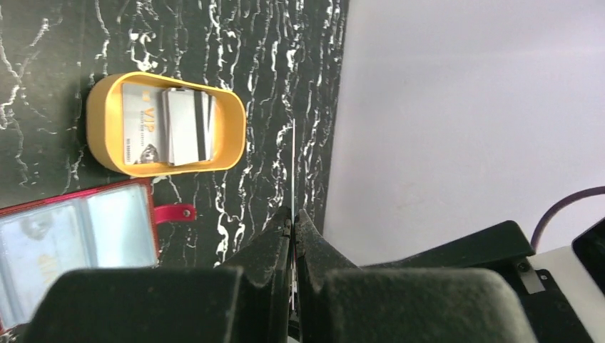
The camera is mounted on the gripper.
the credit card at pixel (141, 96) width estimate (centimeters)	4
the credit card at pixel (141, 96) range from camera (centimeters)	33
